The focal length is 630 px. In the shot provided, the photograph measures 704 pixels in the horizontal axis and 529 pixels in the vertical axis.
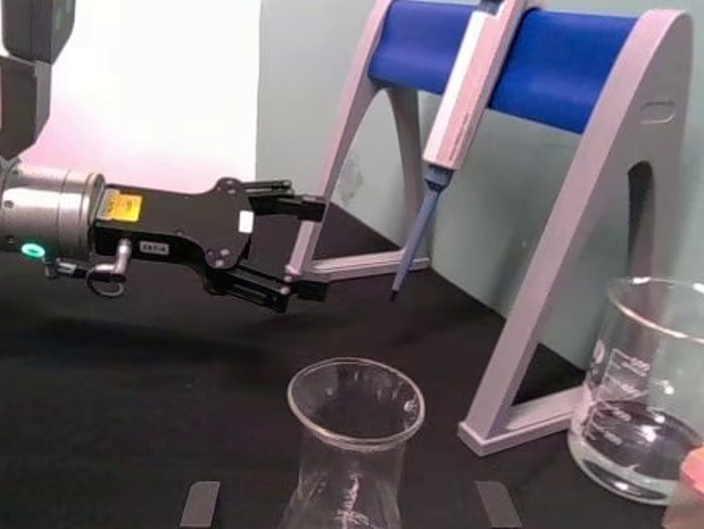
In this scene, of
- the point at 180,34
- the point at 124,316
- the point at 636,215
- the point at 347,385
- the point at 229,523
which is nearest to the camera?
the point at 347,385

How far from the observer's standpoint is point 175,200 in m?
0.400

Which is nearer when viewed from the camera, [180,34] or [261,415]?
[261,415]

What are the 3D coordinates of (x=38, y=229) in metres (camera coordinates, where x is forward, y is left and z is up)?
(0.363, 0.186, 0.021)

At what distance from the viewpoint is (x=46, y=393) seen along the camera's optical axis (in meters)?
0.414

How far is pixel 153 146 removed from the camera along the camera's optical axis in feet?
3.542

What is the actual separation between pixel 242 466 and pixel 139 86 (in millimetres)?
831

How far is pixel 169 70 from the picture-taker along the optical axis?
103.9cm

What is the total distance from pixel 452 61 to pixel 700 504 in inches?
13.26

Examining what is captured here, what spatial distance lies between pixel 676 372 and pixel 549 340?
0.209 m

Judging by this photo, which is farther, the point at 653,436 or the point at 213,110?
the point at 213,110

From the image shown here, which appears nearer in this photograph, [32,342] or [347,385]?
[347,385]

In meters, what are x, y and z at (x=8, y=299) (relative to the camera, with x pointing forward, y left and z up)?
(0.530, 0.301, -0.030)

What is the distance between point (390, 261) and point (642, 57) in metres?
0.373

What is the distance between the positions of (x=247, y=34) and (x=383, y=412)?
0.972 meters

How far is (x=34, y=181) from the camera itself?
14.33 inches

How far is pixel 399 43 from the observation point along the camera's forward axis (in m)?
0.539

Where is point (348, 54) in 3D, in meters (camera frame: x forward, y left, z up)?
(0.823, 0.005, 0.269)

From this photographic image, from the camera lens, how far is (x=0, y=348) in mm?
458

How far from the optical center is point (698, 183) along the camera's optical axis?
0.434 meters

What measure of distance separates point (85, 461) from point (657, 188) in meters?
0.382

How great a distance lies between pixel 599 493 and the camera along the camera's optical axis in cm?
38.7

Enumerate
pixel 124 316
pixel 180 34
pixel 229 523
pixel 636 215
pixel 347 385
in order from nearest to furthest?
pixel 347 385
pixel 229 523
pixel 636 215
pixel 124 316
pixel 180 34
